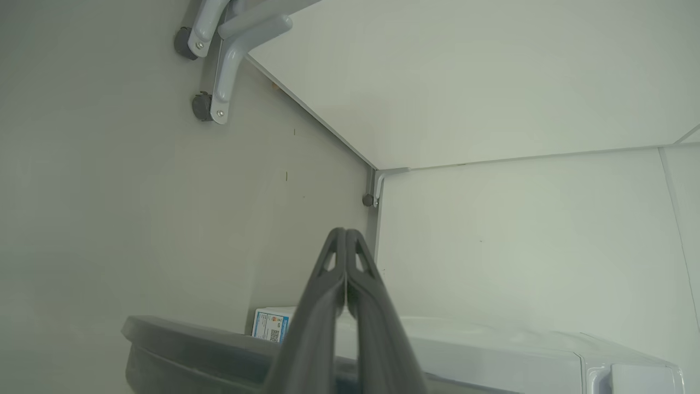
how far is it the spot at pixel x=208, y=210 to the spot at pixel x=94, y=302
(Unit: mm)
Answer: 244 mm
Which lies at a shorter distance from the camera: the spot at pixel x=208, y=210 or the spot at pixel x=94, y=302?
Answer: The spot at pixel x=94, y=302
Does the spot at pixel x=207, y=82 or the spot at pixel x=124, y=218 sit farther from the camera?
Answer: The spot at pixel x=207, y=82
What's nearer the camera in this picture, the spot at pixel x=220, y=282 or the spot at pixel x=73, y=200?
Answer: The spot at pixel x=73, y=200
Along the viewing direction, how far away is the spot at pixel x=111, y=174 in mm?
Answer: 419 mm
